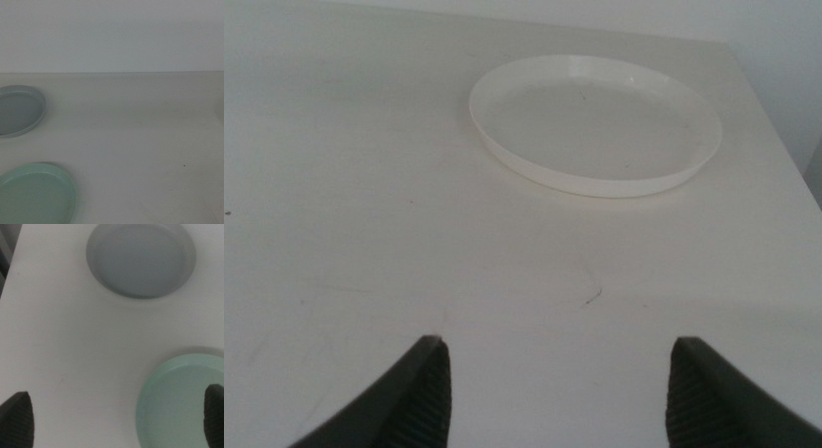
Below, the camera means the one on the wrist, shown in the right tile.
How far from the tips of my gripper is the white bowl near column 597, row 123 in mm? Roughly is fine. Format: JSON
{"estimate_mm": 345}
